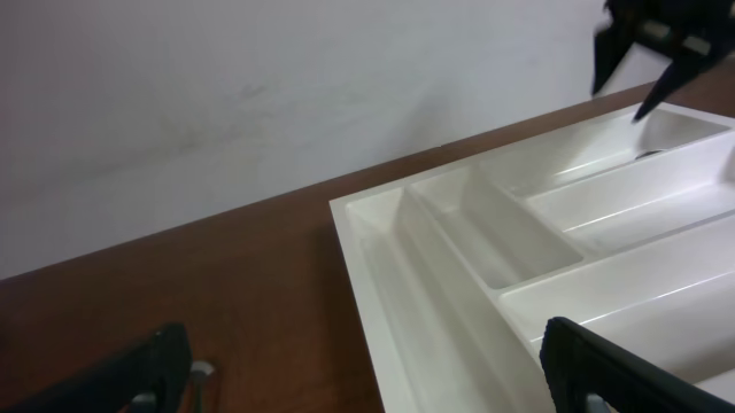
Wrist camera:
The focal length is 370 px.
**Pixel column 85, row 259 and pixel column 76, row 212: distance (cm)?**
About 7.8cm

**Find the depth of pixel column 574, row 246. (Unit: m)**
About 0.287m

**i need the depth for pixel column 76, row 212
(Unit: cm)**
About 56.2cm

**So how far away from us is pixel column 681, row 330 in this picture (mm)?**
About 263mm

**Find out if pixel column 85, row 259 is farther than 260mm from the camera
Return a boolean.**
True

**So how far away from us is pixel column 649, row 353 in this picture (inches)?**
About 10.0in

